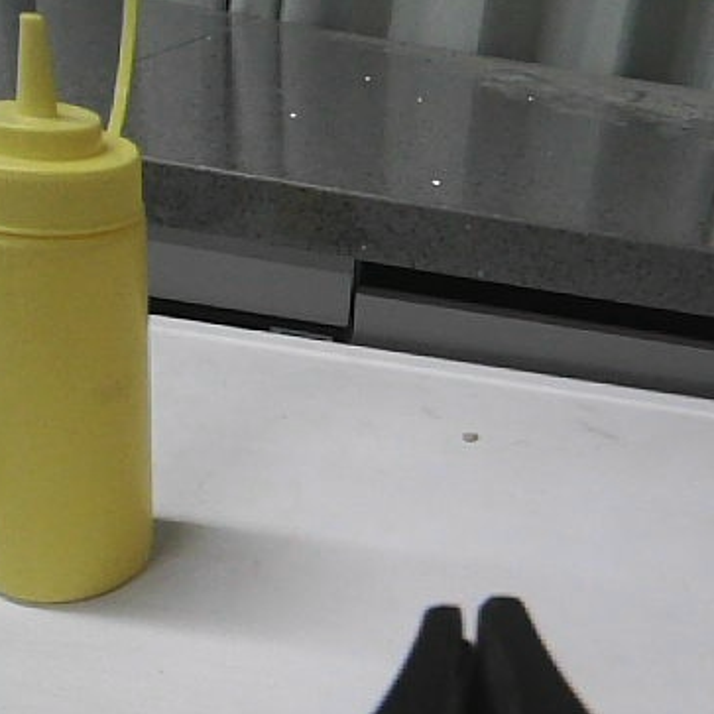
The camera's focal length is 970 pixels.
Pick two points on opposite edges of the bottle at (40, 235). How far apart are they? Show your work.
True size ≈ 19.8 cm
Opposite edges: (25, 14), (66, 601)
Size in the image = √((66 - 25)² + (601 - 14)²) = 588 px
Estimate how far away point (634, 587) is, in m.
0.419
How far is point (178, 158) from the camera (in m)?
0.553
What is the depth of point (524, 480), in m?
0.483
